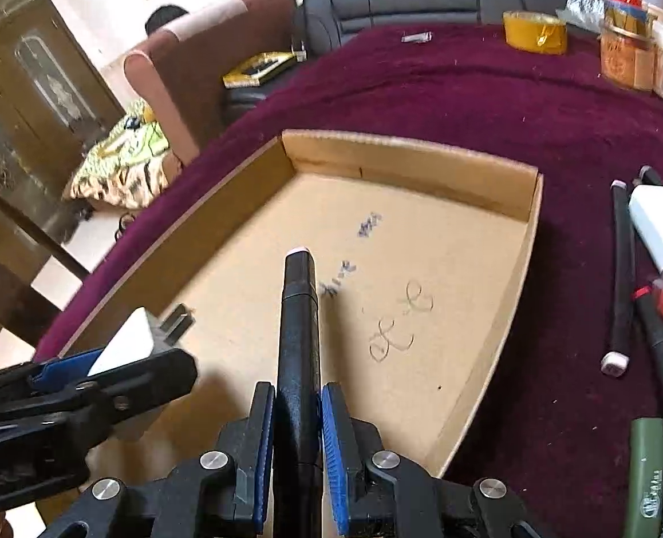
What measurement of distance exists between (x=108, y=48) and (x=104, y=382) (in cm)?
331.3

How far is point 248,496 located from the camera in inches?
2.48

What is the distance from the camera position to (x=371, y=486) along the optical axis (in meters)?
0.07

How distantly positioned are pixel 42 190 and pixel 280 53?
2.40 m

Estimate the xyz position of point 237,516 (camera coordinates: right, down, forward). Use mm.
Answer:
(-19, 51, 58)

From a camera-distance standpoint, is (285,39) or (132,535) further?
(285,39)

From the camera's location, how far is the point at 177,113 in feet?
3.88

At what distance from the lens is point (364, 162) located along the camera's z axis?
10.30 inches

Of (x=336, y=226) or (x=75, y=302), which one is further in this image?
(x=75, y=302)

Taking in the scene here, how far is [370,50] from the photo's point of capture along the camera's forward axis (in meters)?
0.52

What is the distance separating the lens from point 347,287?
0.21 metres

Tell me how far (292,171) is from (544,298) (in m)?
0.22

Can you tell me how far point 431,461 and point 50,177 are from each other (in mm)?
3373

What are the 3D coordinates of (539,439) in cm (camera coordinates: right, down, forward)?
(9.9, 7.4, 12.8)

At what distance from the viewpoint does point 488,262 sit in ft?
0.64

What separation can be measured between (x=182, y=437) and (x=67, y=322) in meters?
0.20

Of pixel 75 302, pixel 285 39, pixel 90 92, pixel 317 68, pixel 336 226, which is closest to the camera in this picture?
pixel 336 226

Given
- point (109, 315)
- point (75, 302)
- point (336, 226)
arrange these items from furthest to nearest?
1. point (75, 302)
2. point (336, 226)
3. point (109, 315)

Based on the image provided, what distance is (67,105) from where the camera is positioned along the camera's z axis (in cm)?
221.3

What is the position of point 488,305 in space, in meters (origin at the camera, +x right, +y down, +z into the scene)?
(0.085, 0.018, 0.177)

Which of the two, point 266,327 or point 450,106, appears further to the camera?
point 450,106

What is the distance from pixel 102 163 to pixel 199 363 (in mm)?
2154

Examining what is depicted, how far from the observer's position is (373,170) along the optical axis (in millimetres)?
262
